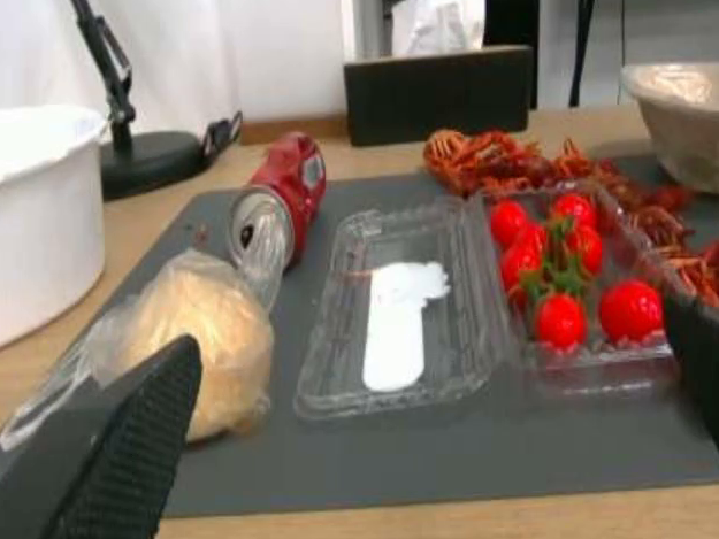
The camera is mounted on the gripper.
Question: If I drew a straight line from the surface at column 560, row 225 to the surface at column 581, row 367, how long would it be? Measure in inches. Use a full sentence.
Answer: The real-world distance between the surface at column 560, row 225 and the surface at column 581, row 367 is approximately 4.9 inches.

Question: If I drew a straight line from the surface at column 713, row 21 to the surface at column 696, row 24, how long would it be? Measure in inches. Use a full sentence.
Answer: The real-world distance between the surface at column 713, row 21 and the surface at column 696, row 24 is approximately 3.3 inches.

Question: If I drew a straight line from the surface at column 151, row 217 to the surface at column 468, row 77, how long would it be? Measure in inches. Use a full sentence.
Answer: The real-world distance between the surface at column 151, row 217 and the surface at column 468, row 77 is approximately 15.2 inches.

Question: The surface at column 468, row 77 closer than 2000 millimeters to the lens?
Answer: Yes

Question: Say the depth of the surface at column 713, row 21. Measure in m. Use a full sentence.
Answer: The surface at column 713, row 21 lies at roughly 2.770 meters from the camera.

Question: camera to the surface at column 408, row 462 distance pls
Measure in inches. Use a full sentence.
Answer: Seen from the camera, the surface at column 408, row 462 lies at a depth of 10.1 inches.

